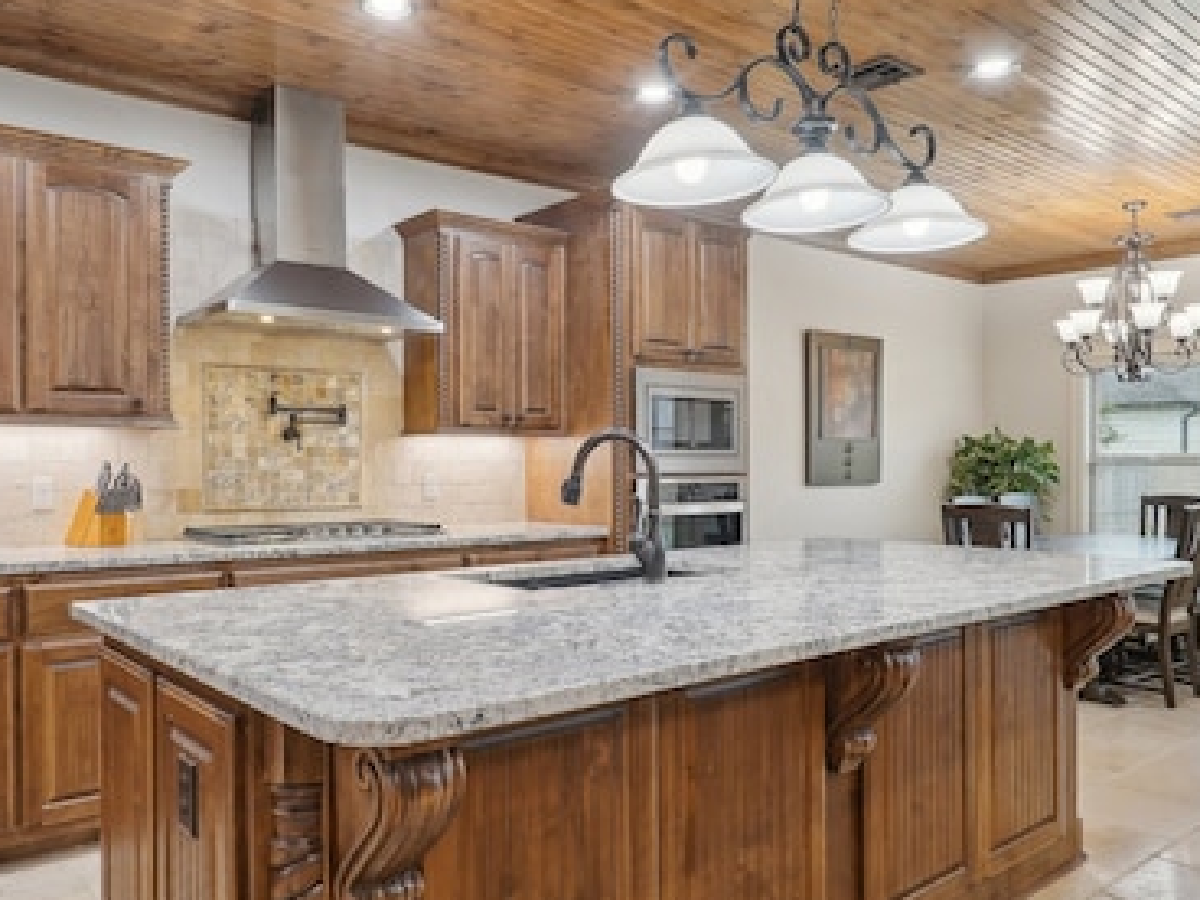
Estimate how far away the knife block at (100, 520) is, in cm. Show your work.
Edges: (65, 532), (131, 532)
Physical size ≈ 24.8 cm
Apparent size = 131 - 65 = 66 px
Focal length ≈ 990 px
Depth = focal length * physical size / apparent size = 990 * 24.8 / 66 = 372.0 cm
